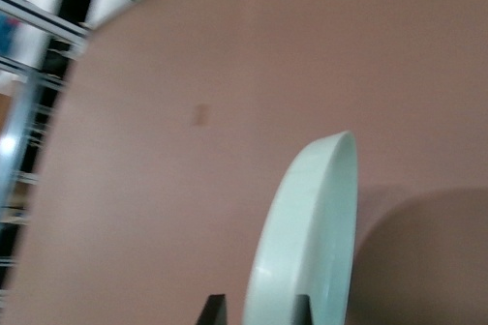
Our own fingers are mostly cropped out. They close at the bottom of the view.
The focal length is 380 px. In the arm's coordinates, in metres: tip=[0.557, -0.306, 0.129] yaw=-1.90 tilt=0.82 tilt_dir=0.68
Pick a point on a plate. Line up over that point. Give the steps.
Plate: at (309, 238)
Spot straight below the gripper: (397, 304)
Offset right in the picture ≈ 0.030 m, after correcting for the viewing angle (in raw pixels, the point is left of the landing spot)
Offset up in the picture ≈ 0.030 m
Picture right, in the arm's axes = (cos(yaw), sin(yaw)) = (cos(-1.90), sin(-1.90)) = (-0.323, -0.946)
Picture up, in the arm's axes = (-sin(yaw), cos(yaw)) = (0.946, -0.323)
Move = offset right × picture right + offset up × picture up = 0.030 × (-0.323, -0.946) + 0.030 × (0.946, -0.323) = (0.019, -0.038) m
New position = tip + move = (0.557, -0.306) + (0.019, -0.038) = (0.576, -0.344) m
Distance to move = √(0.019² + (-0.038)²) = 0.042 m
Lined up before moving (within 0.02 m)? 0.042 ≥ 0.02, so no
